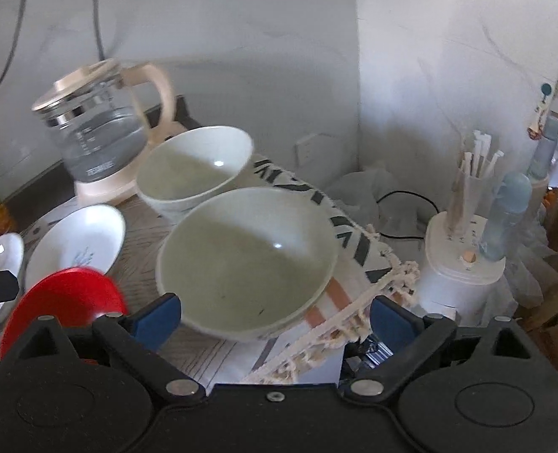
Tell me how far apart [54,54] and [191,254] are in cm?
47.6

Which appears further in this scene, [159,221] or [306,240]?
[159,221]

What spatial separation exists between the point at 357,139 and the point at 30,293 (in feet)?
3.450

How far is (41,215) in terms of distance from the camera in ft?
1.519

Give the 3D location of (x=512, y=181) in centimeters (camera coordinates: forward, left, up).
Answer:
(44.5, -41.9, 7.9)

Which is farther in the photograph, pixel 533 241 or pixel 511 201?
pixel 533 241

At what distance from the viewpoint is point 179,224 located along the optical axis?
289 millimetres

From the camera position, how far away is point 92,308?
0.916 feet

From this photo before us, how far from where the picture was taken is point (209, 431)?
0.045 m

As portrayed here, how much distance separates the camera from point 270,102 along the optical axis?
2.510 ft

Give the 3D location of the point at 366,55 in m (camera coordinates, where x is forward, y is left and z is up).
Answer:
(0.820, -0.265, 0.515)

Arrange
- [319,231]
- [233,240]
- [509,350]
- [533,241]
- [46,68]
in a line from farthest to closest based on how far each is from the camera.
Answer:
[533,241]
[46,68]
[233,240]
[319,231]
[509,350]

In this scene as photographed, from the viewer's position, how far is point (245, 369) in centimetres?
26.7

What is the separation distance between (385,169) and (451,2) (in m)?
0.624

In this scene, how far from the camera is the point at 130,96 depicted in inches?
15.56

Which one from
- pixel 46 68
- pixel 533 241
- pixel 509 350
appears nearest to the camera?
pixel 509 350

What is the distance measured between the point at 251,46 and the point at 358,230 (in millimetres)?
533

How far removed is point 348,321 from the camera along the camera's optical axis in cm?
29.9

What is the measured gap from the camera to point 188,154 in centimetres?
42.3

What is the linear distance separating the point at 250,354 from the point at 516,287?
76.8cm

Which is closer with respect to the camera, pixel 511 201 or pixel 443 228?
pixel 511 201

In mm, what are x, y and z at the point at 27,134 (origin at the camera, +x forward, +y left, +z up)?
(439, 483, 174)

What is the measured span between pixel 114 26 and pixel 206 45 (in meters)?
0.208
